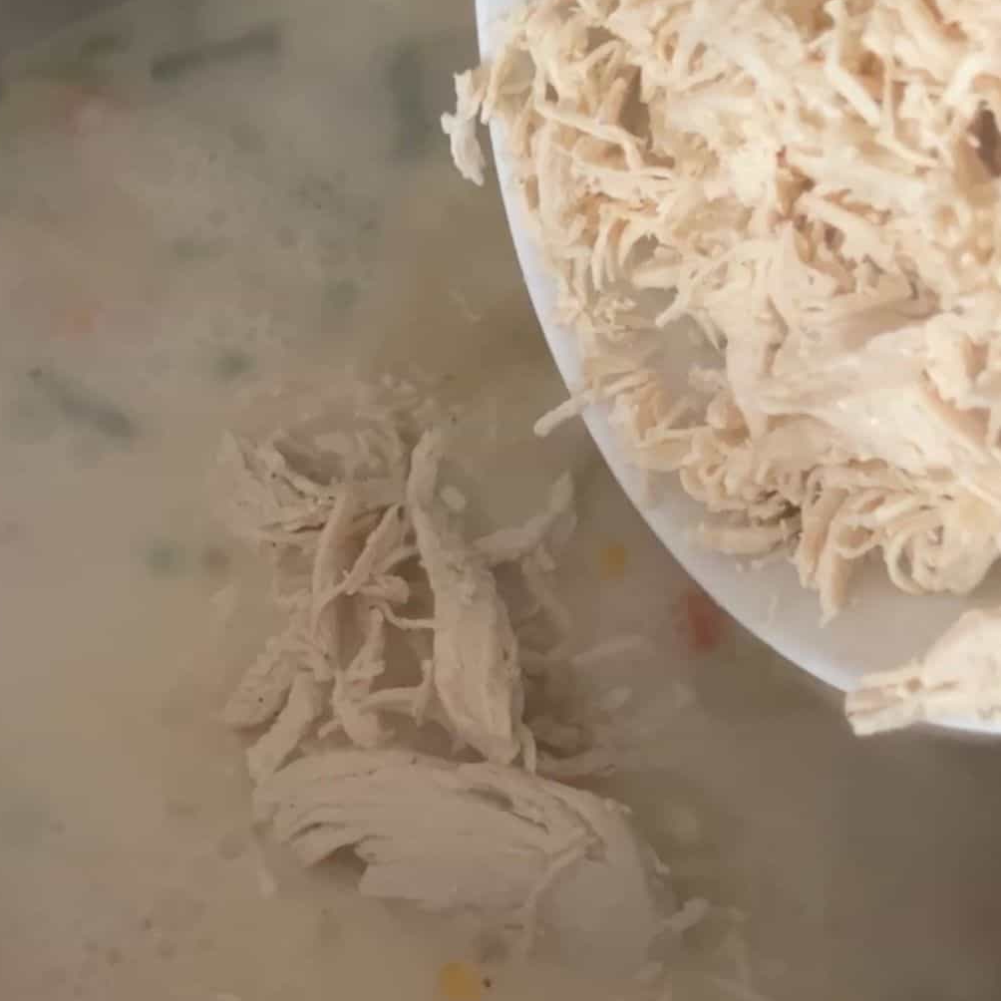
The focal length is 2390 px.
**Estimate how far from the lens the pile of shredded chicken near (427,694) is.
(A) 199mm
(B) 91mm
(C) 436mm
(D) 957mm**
(C) 436mm

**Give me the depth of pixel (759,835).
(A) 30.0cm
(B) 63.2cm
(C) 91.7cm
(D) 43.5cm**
(D) 43.5cm

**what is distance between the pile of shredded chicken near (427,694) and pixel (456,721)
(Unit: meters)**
0.008m

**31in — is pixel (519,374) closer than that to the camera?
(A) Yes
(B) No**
(A) Yes

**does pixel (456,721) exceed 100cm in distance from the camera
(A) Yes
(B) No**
(B) No

